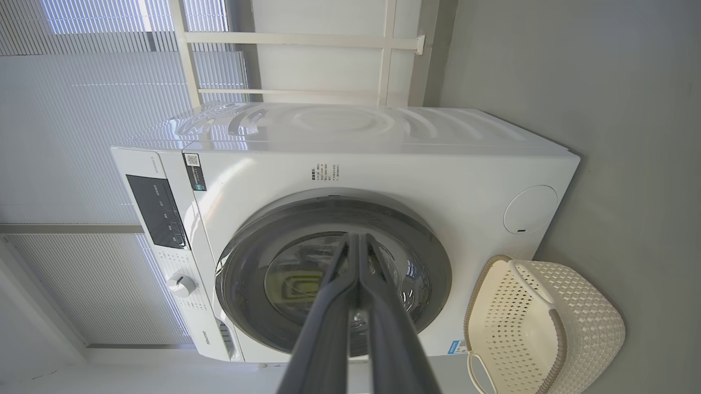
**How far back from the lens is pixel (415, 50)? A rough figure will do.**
99 centimeters

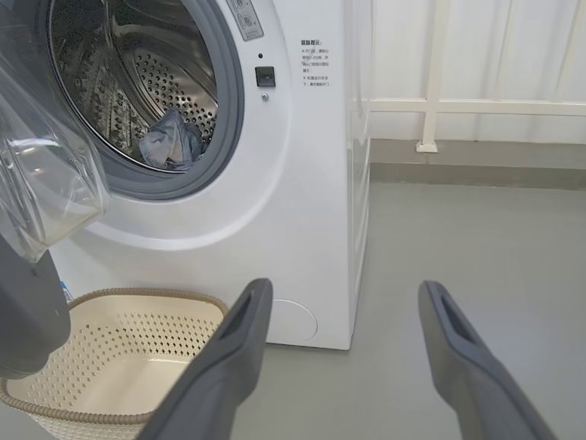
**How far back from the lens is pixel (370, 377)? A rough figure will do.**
55 centimeters

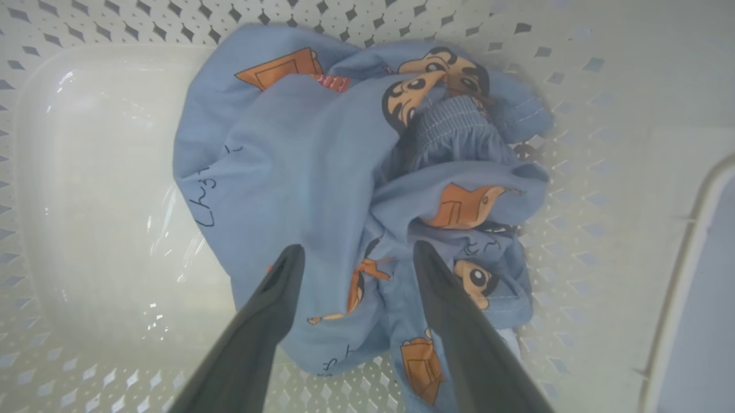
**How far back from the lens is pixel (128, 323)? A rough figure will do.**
19 centimeters

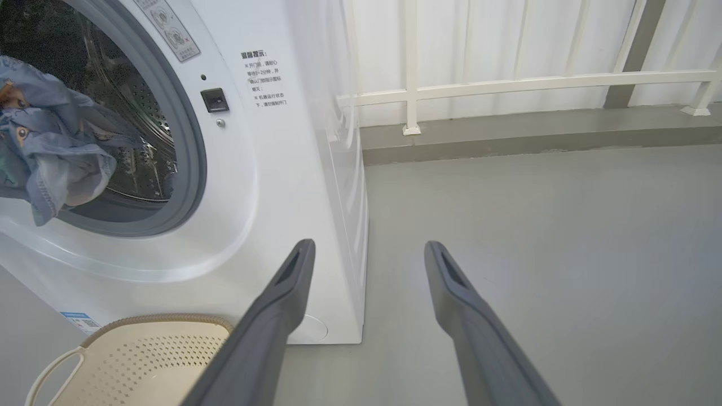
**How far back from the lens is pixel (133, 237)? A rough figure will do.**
37 centimeters

